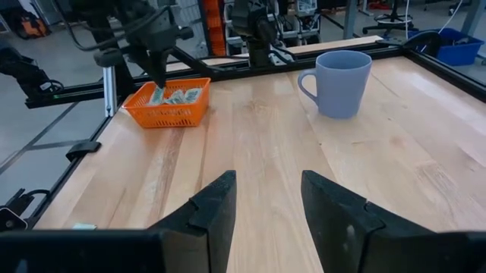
(1) Given that the basket at [165, 114] won't move, must the blue cup go left or right to reach it?
Solution: left
(2) On the screen, to get to the basket at [165, 114], which vertical direction does the blue cup need to take?
Solution: down
(3) Is the 8.5 cm finger gap too small to fit the blue cup?
Solution: yes
